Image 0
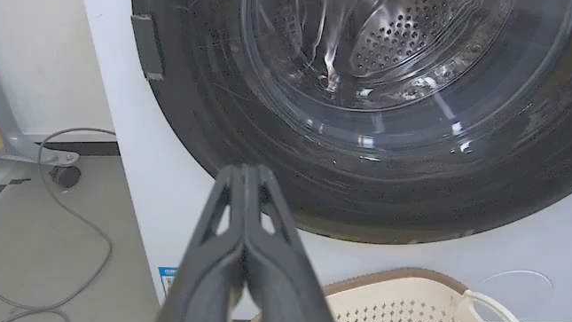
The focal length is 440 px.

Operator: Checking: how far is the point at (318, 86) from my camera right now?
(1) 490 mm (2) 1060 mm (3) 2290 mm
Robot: 1
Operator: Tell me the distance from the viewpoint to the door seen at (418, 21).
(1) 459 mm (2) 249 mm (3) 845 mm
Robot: 1
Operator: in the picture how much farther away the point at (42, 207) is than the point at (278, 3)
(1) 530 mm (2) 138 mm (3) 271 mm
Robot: 1
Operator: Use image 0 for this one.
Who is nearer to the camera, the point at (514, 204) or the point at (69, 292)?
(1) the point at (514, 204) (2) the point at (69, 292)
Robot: 1
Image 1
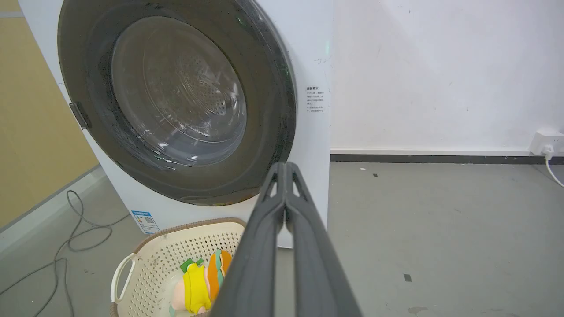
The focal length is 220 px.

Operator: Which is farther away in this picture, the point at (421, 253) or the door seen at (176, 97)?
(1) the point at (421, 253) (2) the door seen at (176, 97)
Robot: 1
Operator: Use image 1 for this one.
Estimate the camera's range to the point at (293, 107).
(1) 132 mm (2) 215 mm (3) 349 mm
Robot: 3
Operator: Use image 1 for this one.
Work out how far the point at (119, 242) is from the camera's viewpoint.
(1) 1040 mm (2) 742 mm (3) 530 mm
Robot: 2
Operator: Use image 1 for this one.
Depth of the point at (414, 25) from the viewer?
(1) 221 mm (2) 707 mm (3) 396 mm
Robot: 2
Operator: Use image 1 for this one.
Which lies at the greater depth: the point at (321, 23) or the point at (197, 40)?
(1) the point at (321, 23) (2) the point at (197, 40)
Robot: 2
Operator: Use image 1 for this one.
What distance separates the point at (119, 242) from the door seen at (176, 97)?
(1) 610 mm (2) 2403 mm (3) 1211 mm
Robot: 1
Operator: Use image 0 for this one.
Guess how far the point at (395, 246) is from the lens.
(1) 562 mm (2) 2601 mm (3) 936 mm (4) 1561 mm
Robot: 1
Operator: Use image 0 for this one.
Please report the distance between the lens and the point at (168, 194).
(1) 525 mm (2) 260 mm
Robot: 1
